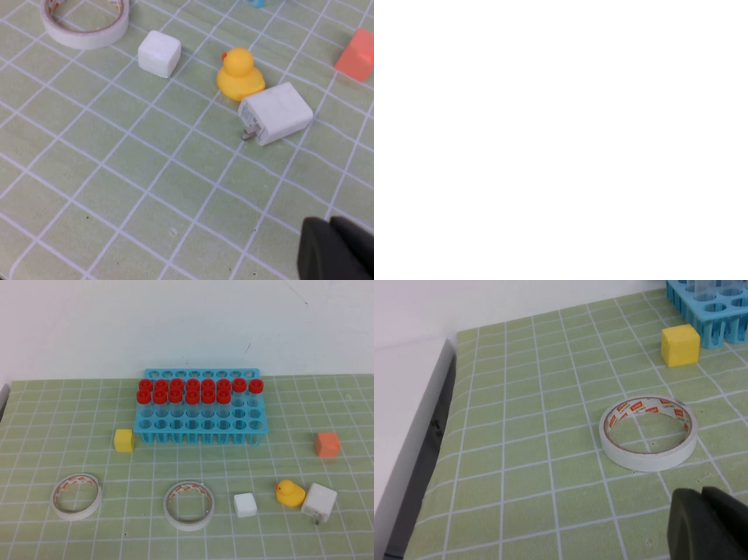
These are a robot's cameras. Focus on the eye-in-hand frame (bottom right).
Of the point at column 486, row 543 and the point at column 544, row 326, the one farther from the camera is the point at column 544, row 326.
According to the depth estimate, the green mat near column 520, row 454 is three hundred eighty-seven millimetres from the camera.
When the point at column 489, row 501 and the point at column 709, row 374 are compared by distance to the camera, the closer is the point at column 489, row 501.
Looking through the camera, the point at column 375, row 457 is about four hundred thirty-two millimetres away.
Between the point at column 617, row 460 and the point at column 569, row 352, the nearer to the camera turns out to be the point at column 617, row 460.
